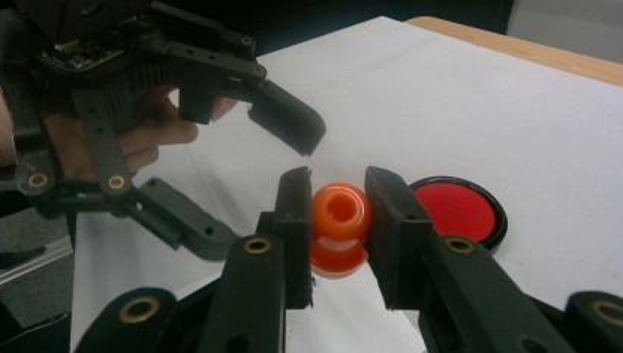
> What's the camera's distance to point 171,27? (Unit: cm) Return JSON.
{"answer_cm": 15.9}
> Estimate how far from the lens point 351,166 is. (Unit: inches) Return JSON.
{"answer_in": 11.1}
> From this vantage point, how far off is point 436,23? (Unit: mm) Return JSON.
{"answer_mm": 558}
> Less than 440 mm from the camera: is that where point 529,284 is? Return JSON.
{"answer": true}
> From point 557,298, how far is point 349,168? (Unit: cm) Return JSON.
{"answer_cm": 16.2}
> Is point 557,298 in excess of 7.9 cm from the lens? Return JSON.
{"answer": true}
